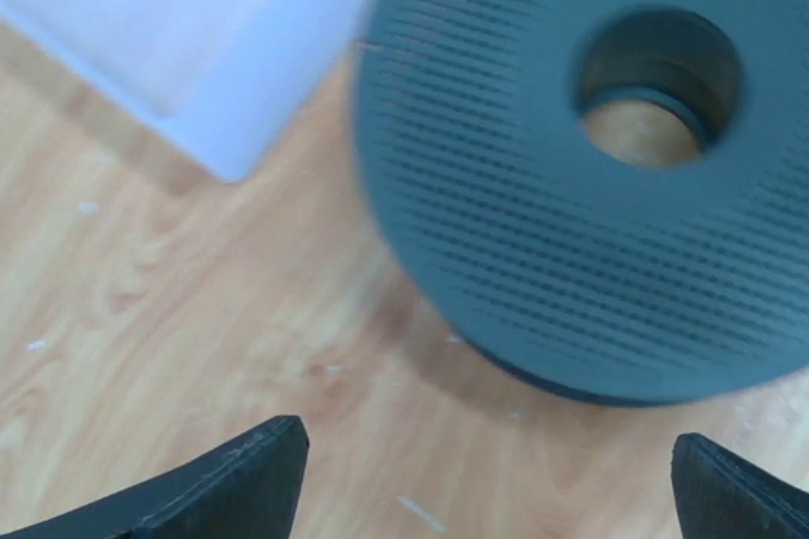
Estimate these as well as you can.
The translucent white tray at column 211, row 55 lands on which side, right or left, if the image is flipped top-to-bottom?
left
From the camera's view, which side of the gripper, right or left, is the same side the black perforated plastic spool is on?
right
